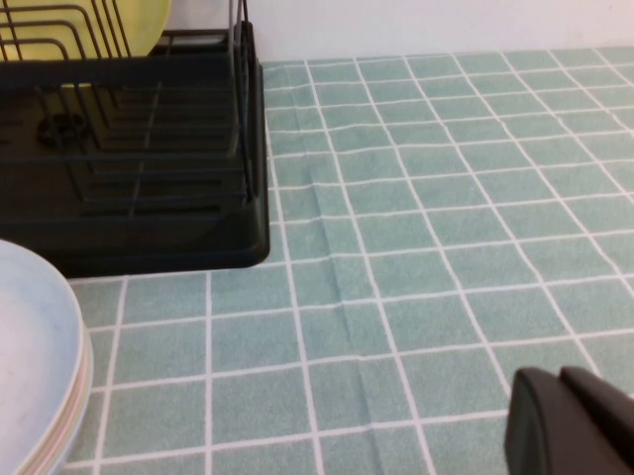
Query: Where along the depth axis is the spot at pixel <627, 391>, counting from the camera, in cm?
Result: 30.9 centimeters
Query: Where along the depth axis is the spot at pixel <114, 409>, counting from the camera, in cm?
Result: 29.6 centimeters
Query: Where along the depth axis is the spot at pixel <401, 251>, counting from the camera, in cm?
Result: 39.0 centimeters
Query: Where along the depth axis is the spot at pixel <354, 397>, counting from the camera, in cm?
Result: 30.2 centimeters
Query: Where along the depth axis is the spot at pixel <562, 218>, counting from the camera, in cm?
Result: 41.9 centimeters
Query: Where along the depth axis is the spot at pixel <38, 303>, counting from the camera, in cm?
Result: 31.3 centimeters
